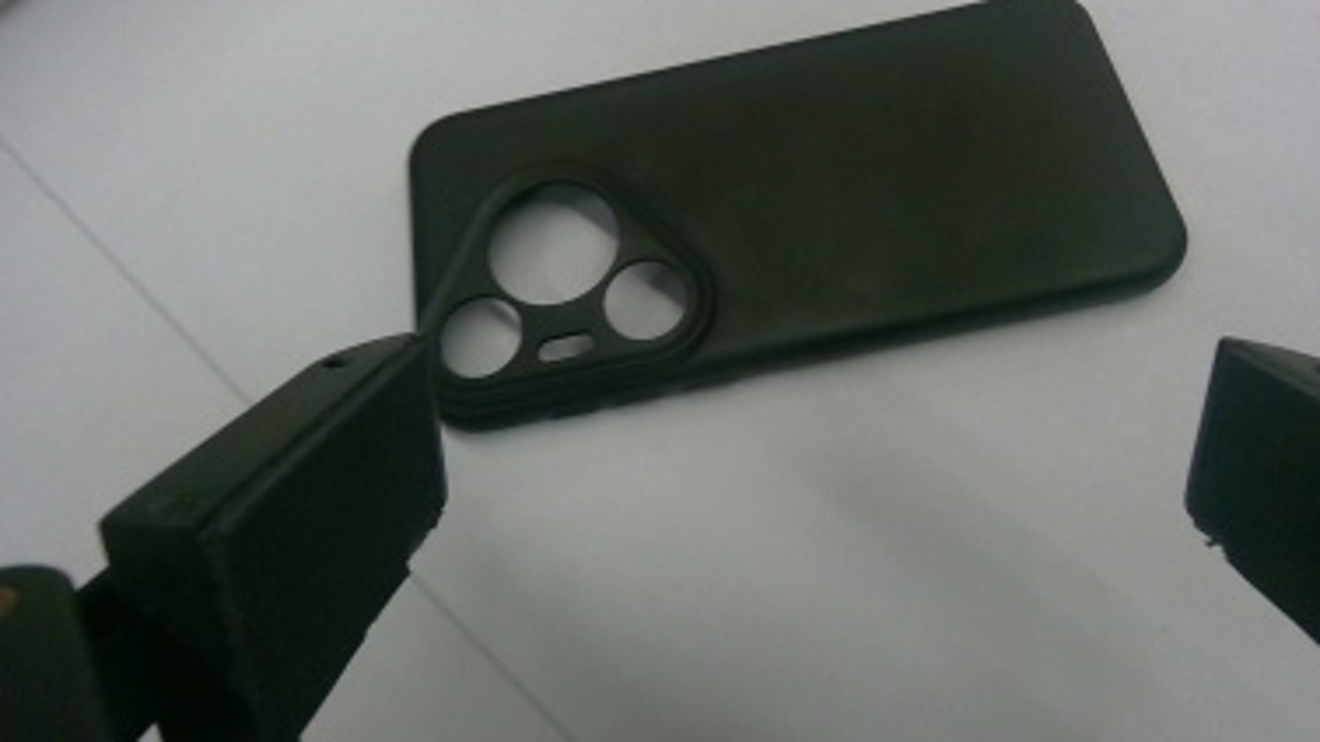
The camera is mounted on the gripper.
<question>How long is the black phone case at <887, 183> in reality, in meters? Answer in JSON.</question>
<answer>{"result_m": 0.162}</answer>
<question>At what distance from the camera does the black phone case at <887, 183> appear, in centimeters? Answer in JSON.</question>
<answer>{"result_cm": 16.6}</answer>
